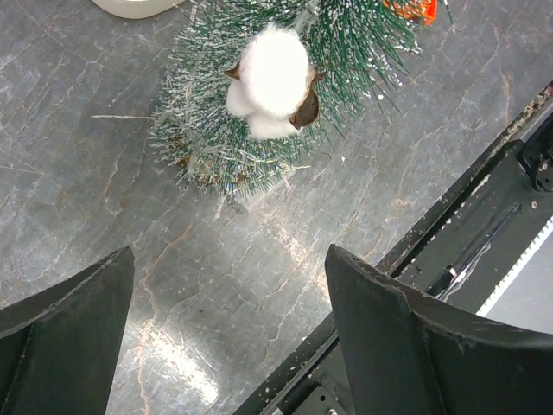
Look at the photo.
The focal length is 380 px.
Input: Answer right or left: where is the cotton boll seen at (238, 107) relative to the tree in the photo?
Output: Left.
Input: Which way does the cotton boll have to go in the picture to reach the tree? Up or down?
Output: Up.
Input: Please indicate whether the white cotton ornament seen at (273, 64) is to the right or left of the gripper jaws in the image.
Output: Right.
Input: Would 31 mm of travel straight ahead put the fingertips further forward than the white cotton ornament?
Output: No.
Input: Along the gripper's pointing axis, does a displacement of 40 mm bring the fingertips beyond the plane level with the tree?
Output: No.
